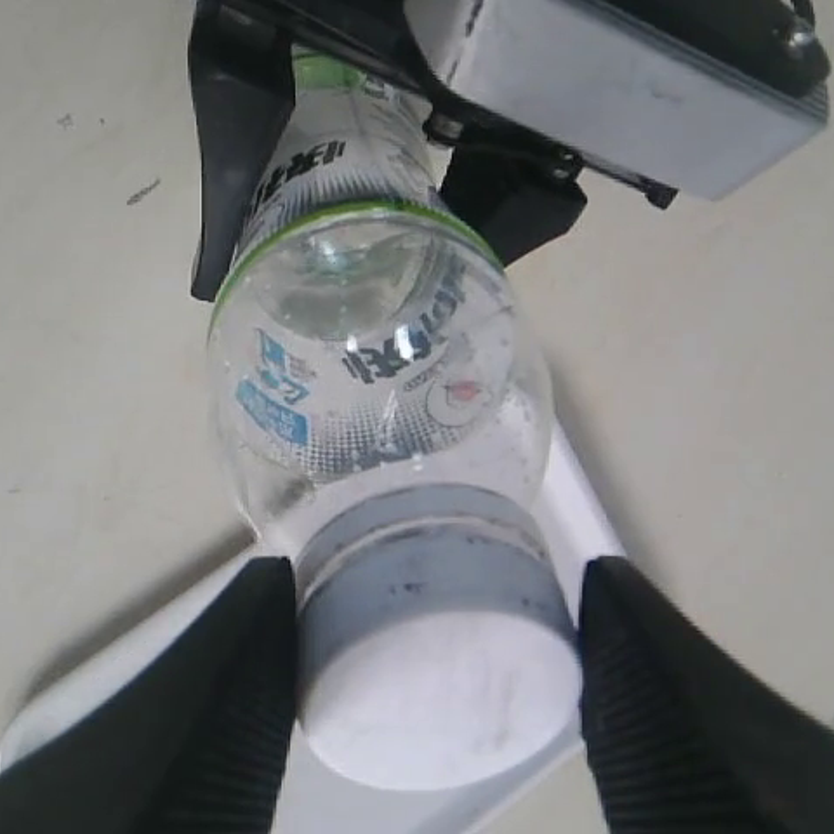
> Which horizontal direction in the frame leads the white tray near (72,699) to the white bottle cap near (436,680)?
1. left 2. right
2.
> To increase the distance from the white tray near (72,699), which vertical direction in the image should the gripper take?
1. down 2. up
2.
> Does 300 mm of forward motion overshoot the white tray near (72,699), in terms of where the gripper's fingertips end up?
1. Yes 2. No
1.
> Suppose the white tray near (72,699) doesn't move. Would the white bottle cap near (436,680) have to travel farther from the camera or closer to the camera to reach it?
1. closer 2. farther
2.
